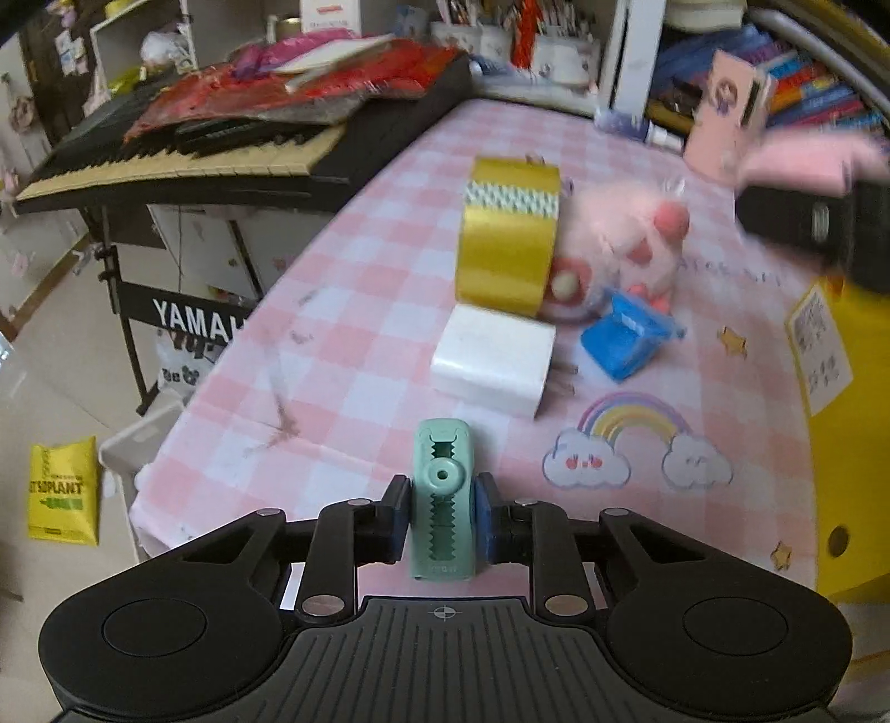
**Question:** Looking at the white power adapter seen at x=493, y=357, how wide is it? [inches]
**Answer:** 2.0in

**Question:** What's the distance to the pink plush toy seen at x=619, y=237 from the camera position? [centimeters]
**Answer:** 18.6cm

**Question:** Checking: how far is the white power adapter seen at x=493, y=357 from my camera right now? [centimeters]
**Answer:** 18.4cm

